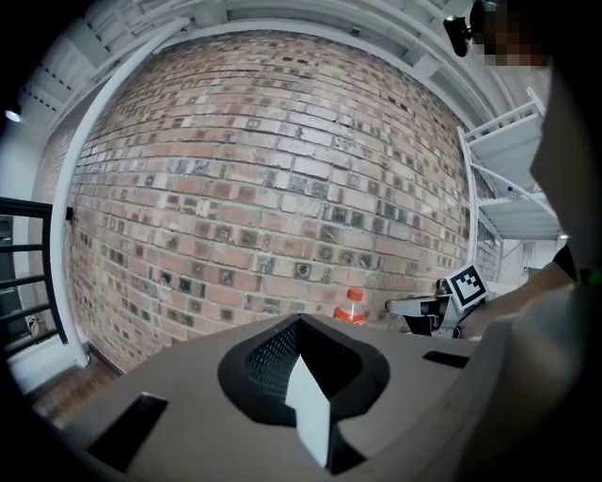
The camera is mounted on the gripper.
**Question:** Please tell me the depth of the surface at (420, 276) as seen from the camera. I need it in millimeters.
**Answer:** About 465 millimeters

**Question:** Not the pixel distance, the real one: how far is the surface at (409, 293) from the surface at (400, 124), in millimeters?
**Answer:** About 729 millimeters

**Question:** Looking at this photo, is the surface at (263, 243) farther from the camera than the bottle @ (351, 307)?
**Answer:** Yes

